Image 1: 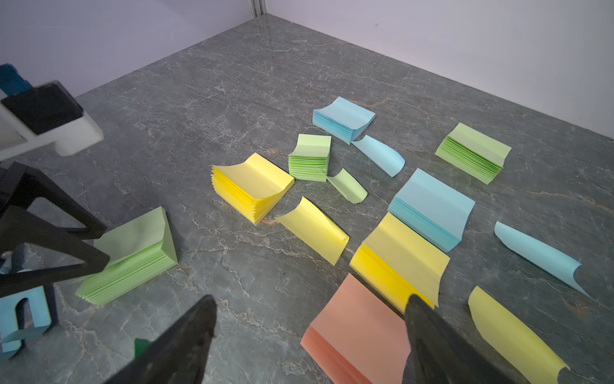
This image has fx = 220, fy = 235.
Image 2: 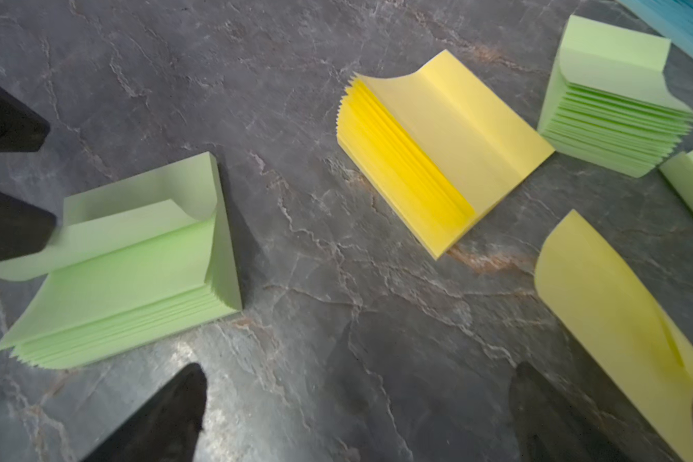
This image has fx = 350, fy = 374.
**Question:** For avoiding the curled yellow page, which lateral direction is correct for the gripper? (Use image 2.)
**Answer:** left

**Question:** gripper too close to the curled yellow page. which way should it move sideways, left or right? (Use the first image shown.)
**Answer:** left

